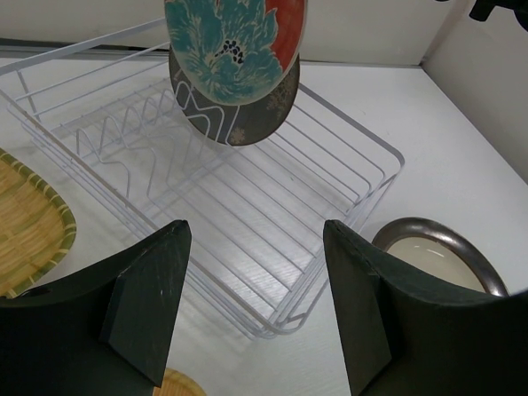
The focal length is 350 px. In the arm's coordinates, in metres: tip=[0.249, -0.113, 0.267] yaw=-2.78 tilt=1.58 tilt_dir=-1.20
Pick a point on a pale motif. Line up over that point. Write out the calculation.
Pale motif: pixel (239, 136)
Where the gripper would land: (192, 367)
Error right in the picture ≈ 0.021 m
Error up in the picture ≈ 0.290 m
Picture right, in the arm's axes = (cos(yaw), sin(yaw)) = (cos(-2.78), sin(-2.78)) = (-0.935, -0.354)
Picture up, in the arm's axes = (-sin(yaw), cos(yaw)) = (0.354, -0.935)
Move = error right · picture right + error up · picture up = 0.021 · (-0.935, -0.354) + 0.290 · (0.354, -0.935) = (0.083, -0.279) m
Goal = tip + move = (0.249, -0.113) + (0.083, -0.279) = (0.332, -0.392) m
Distance to move = √(0.083² + (-0.279)²) = 0.291 m
Lined up already (within 0.02 m)? 0.291 ≥ 0.02, so no
